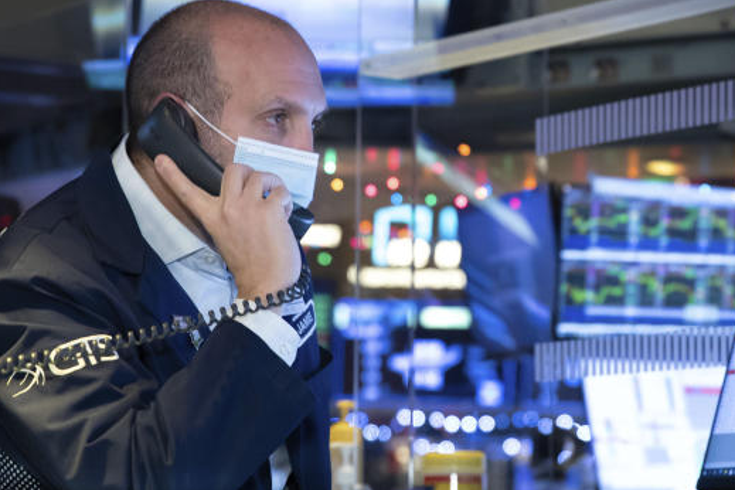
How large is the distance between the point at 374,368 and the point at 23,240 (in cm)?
159

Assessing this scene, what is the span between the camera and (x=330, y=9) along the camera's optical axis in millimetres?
3677

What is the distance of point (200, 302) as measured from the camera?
6.56ft

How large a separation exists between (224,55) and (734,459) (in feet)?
3.02

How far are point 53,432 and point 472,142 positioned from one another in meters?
1.88

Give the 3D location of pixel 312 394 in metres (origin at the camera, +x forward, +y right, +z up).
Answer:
(1.76, -0.06, -0.17)

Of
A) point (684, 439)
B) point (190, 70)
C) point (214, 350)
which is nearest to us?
point (214, 350)

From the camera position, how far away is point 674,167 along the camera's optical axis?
3.14 meters

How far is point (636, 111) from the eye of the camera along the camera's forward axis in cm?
300

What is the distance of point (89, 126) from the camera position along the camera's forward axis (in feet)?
14.6

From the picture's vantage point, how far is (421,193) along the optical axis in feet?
11.1

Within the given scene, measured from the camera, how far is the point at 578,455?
10.7 ft

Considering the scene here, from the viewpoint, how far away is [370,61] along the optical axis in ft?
11.3

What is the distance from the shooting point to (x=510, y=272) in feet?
11.1

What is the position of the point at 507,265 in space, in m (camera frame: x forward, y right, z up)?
(3.39, 0.31, -0.05)

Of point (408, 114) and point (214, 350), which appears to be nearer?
point (214, 350)

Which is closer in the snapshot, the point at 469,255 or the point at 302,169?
the point at 302,169

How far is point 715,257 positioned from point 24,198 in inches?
89.7

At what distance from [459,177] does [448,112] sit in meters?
0.15

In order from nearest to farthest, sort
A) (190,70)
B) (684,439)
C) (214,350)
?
(214,350) → (190,70) → (684,439)

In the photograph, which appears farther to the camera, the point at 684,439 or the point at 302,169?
the point at 684,439

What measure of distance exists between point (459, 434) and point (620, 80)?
2.85 feet

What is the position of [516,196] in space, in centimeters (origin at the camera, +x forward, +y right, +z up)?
(342, 34, 11)
